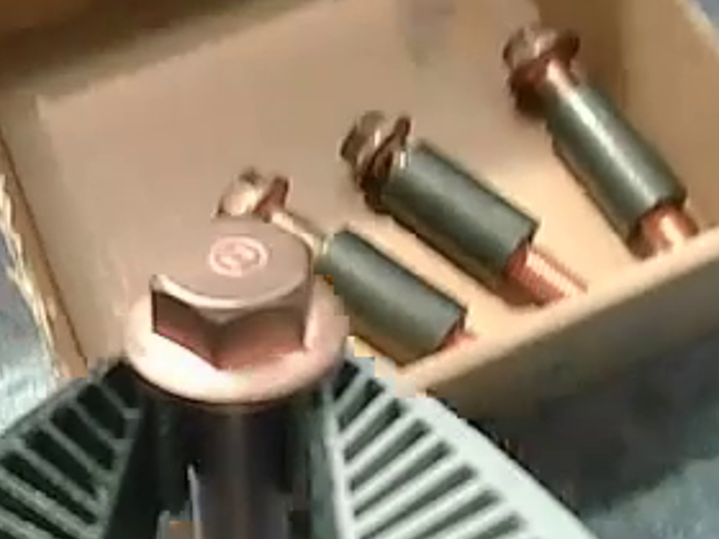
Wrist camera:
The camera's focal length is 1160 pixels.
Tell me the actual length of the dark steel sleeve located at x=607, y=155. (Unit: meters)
About 0.036 m.
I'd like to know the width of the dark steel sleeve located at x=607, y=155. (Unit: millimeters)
About 17 mm.
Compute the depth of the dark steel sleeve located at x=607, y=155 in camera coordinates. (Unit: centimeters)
About 27.5 cm.
